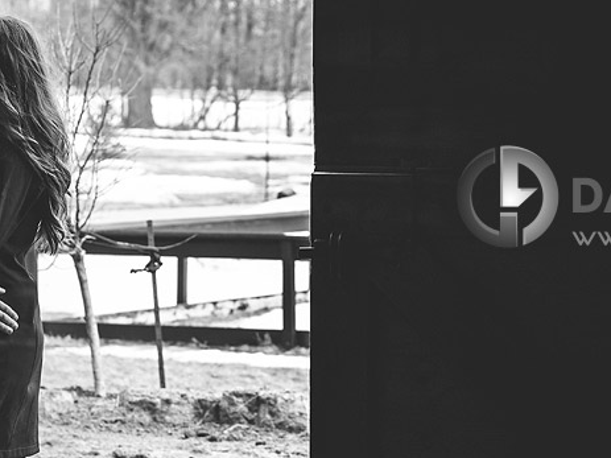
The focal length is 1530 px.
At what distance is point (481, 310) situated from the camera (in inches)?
157

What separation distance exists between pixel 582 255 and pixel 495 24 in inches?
25.2

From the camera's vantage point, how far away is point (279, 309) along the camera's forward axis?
12822 mm

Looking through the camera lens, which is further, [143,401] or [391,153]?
[143,401]

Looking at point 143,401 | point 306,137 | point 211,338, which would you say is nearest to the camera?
point 143,401

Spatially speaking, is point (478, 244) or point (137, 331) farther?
point (137, 331)

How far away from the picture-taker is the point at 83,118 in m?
10.2

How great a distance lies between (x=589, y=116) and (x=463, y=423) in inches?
33.9

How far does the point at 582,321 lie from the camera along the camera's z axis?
398 cm

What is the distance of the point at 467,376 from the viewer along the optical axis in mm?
4003

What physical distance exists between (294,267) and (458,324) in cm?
740

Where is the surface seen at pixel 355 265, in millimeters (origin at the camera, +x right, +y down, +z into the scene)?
(132, 96, 4031)

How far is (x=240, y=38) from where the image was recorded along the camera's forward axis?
966 inches

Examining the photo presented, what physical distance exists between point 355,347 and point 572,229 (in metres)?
0.64

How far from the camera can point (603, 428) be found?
397 centimetres

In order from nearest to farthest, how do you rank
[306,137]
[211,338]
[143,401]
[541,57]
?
[541,57], [143,401], [211,338], [306,137]

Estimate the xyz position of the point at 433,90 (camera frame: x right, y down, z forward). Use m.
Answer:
(0.33, -0.36, 3.98)

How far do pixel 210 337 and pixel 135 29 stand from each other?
1300cm

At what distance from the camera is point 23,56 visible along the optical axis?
4.32 m

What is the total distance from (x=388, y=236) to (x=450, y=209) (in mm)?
179

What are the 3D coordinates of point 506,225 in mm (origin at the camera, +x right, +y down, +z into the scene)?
(520, -11, 3970)

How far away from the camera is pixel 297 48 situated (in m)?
23.9

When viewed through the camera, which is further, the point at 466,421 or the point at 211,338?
the point at 211,338
